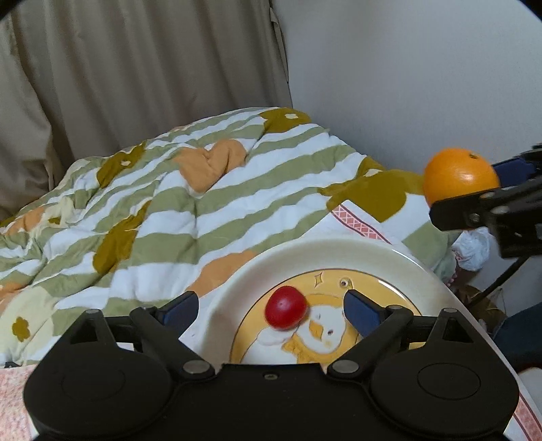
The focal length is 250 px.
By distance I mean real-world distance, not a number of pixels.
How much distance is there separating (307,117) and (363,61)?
32.7cm

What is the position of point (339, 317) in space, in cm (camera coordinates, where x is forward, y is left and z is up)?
(19.4, -5.5, -6.6)

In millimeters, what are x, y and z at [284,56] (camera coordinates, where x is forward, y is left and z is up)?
(950, -58, 827)

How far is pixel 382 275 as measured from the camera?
205 millimetres

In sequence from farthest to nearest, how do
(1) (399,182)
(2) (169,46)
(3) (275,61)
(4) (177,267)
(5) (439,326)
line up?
(3) (275,61) > (2) (169,46) > (4) (177,267) > (1) (399,182) > (5) (439,326)

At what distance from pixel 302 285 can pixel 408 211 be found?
0.284 metres

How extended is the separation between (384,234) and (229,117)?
92.0 cm

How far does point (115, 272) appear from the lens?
45.4 centimetres

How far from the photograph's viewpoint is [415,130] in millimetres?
610

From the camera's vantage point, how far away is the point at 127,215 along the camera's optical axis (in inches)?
23.98

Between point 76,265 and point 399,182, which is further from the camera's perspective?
point 76,265

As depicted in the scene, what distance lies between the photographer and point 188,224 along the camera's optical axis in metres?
0.554

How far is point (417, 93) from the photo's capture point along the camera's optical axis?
53.2 cm

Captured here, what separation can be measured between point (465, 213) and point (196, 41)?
121.5 centimetres

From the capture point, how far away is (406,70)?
0.515 metres

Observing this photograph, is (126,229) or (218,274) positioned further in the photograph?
(126,229)

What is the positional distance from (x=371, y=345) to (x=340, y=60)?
93.6cm

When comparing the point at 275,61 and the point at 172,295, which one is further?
the point at 275,61

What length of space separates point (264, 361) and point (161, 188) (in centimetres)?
54.4

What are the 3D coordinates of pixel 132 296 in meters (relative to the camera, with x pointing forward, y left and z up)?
(0.407, 0.255, -0.109)

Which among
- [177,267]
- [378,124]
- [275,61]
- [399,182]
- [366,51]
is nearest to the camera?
[399,182]

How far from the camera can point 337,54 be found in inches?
27.53

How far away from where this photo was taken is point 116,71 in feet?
2.504
